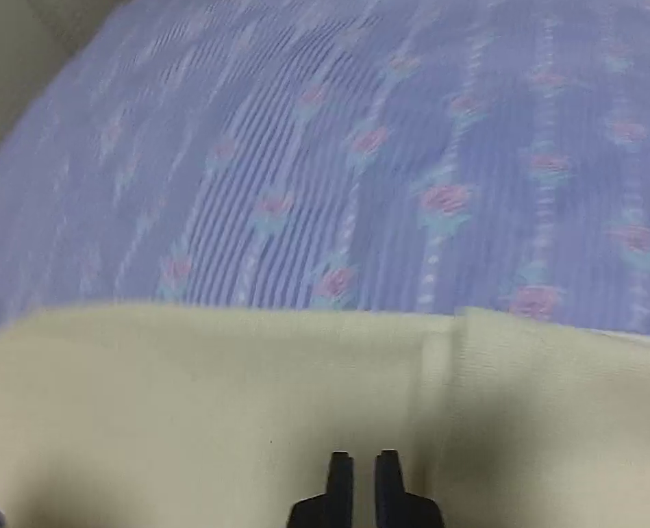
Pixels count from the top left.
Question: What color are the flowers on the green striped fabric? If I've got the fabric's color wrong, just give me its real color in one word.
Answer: Purple

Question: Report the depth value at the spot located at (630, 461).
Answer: 113 millimeters

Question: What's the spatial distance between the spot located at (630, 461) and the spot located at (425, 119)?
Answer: 209 millimeters

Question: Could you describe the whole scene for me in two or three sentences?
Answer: A plain, pale cloth lies in front of a striped fabric with a floral pattern. The tips of a dark gripper reach in from the bottom edge, over the pale cloth.

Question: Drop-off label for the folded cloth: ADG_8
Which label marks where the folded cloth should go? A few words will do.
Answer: ADG_8

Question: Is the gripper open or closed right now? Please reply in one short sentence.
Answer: The gripper is slightly open.

